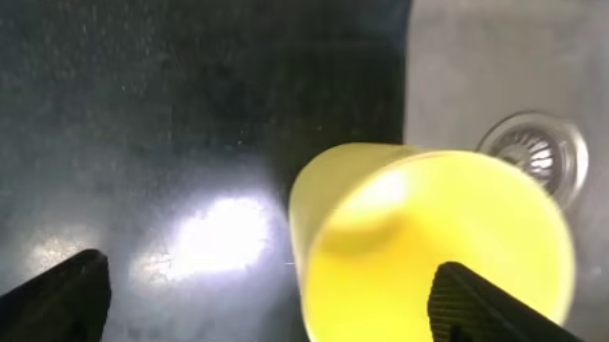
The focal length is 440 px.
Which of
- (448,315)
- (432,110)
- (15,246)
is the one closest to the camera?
(448,315)

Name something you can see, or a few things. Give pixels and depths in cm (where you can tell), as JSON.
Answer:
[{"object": "yellow cup", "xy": [433, 264]}, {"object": "dark counter", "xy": [30, 69], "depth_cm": 16.6}]

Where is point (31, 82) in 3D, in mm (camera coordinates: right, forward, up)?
(-114, 167, 37)

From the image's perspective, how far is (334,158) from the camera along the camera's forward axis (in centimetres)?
18.4

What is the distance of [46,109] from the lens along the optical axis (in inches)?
6.68

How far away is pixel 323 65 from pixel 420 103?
0.167 feet

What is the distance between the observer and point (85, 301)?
83 mm

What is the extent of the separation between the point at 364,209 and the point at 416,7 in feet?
0.320

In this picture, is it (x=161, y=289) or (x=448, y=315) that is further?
(x=161, y=289)

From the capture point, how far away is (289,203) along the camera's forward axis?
0.201 meters

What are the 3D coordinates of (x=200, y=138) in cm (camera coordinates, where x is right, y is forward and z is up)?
(-4.6, 18.9, 1.4)

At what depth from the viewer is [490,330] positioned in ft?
0.262

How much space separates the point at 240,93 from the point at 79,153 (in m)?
0.075

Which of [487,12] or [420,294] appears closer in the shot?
[420,294]

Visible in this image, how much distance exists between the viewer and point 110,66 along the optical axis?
0.570ft

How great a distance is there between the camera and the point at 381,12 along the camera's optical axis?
20.1cm

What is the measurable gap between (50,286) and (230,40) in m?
0.136

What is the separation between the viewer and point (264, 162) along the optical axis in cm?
19.7
